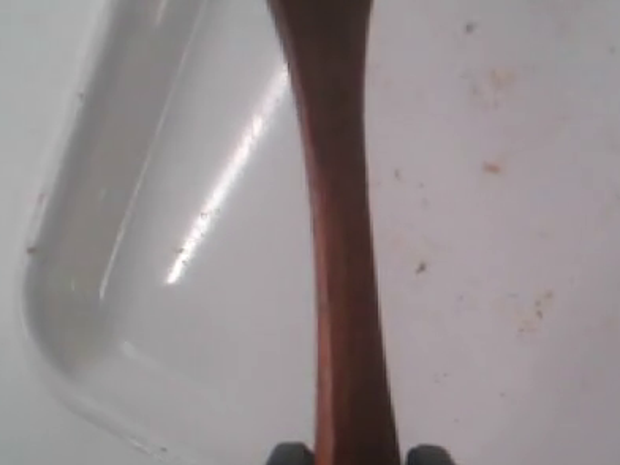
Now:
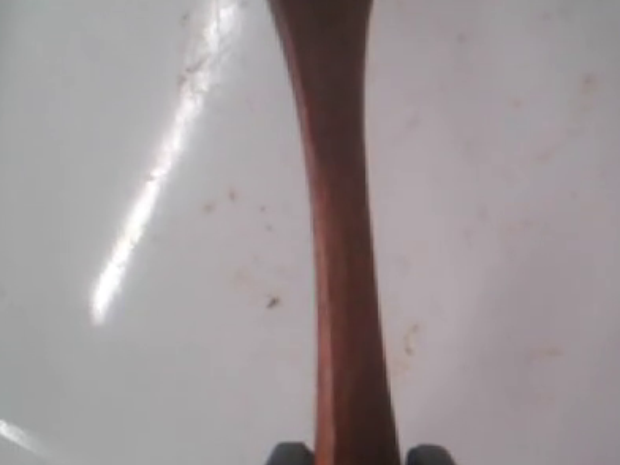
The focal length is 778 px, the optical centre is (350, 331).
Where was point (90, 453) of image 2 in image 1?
[243, 393]
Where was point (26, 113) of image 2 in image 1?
[222, 97]
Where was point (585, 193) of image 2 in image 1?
out of view
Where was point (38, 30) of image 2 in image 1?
[242, 29]
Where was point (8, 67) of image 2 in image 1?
[212, 58]
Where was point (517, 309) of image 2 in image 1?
out of view
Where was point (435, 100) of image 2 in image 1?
[583, 101]
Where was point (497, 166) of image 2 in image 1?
out of view
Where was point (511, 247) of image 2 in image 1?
out of view
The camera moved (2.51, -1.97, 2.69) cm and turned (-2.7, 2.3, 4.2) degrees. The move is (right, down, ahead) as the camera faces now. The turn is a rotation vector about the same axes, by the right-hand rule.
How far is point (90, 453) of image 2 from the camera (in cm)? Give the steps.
Match in image 1: (243, 393)
Lens distortion: small
With the camera's turn undone = (243, 393) rotated by (2.7, -2.3, -4.2) degrees = (215, 365)
Parallax in x = 215 - 90 = 125 px
Pixels from centre = 215 - 350 = -135 px
Depth = (focal length * move right - pixels from centre * move ahead) / parallax = (778 * 2.51 - (-135) * 2.69) / 125 = (1952.78 - (-363.15)) / 125 = 2315.93 / 125 = 18.5 cm
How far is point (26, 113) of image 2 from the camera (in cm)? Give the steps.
Match in image 1: (222, 97)
Lens distortion: small
With the camera's turn undone = (222, 97) rotated by (2.7, -2.3, -4.2) degrees = (169, 66)
Parallax in x = 169 - 26 = 143 px
Pixels from centre = 169 - 350 = -181 px
Depth = (focal length * move right - pixels from centre * move ahead) / parallax = (778 * 2.51 - (-181) * 2.69) / 143 = (1952.78 - (-486.89)) / 143 = 2439.67 / 143 = 17.1 cm
